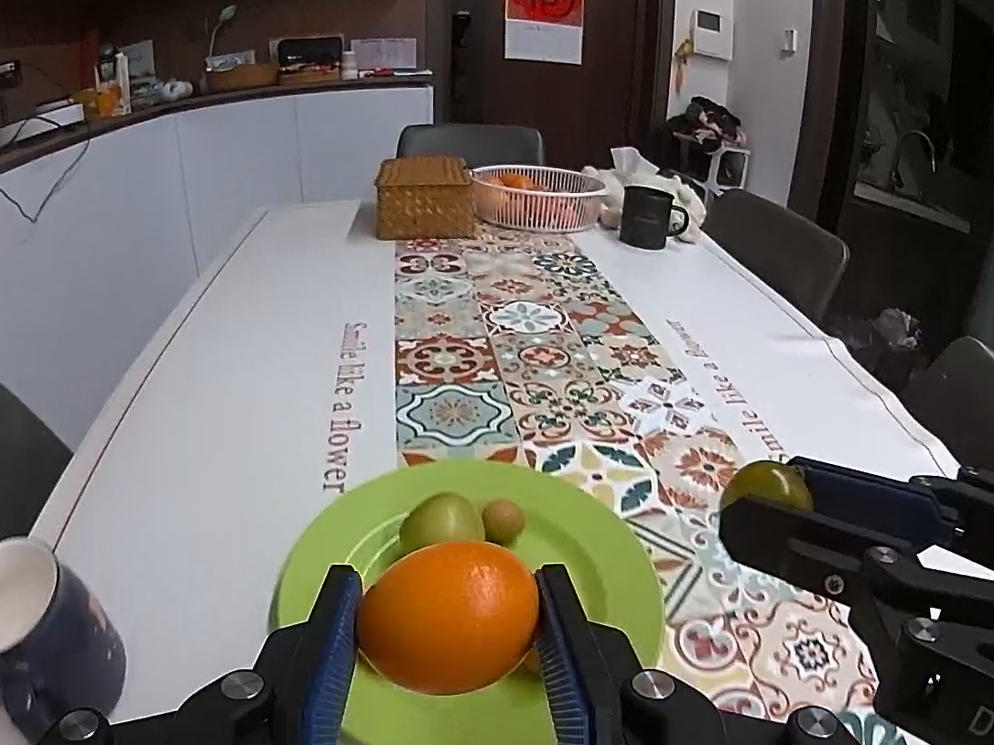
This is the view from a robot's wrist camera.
Input: Please report the distance between the lens and the pink basket. Report lengths in cm.
Output: 86.3
Input: What gripper opening do I need for the orange near [449, 618] in cm?
Output: 3.5
Input: Please compare the wicker box near [424, 197] and the orange near [449, 618] and say which is nearer to the camera.
Output: orange
Input: how far away is the dark blue mug near [32, 631] from the camera in this shot
Report lengths in cm.
Output: 19.7
